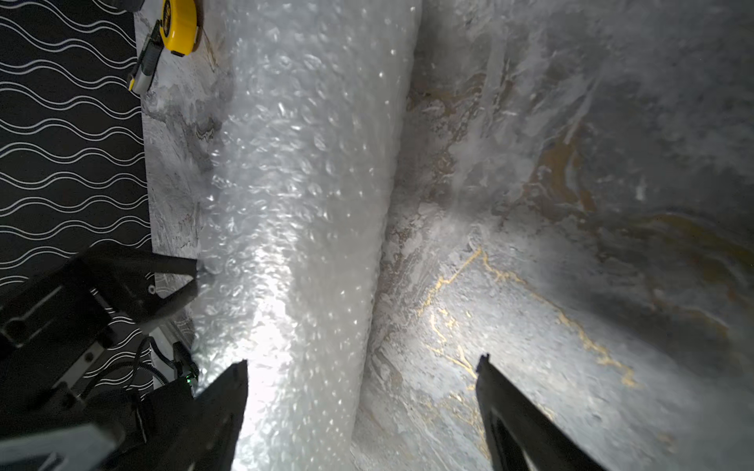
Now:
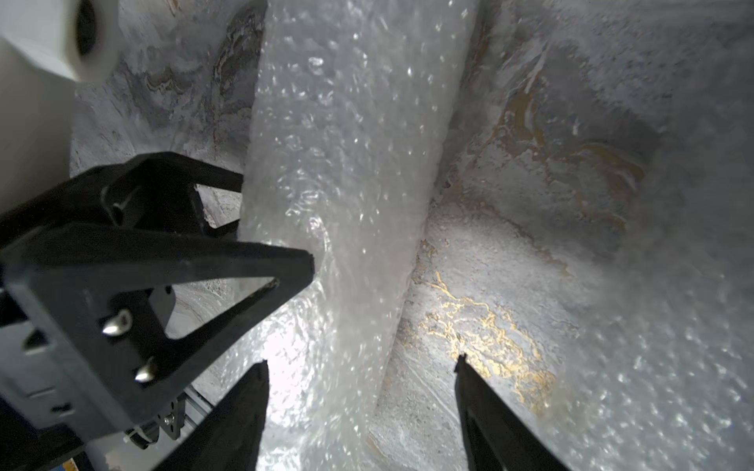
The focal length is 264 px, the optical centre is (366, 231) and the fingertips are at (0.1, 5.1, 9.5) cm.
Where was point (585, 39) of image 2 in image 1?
[652, 72]
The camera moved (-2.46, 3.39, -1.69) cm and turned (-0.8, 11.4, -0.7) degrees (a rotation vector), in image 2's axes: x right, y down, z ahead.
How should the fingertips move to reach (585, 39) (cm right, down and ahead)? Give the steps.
Match in image 1: (652, 72)
Lens distortion: small
With the camera's turn undone = (652, 72) rotated by (0.8, -11.4, 0.7) degrees = (560, 96)
Parallax in y = 96 − 39 = 57 px
Pixels from centre = 96 − 231 = -135 px
Depth = (focal length × move down − pixels from centre × move ahead) ÷ parallax = (264 × 3.39 − (-135) × (-1.69)) ÷ 57 = (894.96 − 228.15) ÷ 57 = 666.81 ÷ 57 = 11.7 cm
Right of the camera ≈ 9.8 cm
Down from the camera ≈ -8.0 cm
From the fingertips = (right, down, depth) − fingertips = (9.8, -8.0, 11.7) − (0.1, 5.1, 9.5) = (9.7, -13.1, 2.2) cm
If I closed now, would that point be between the fingertips? no
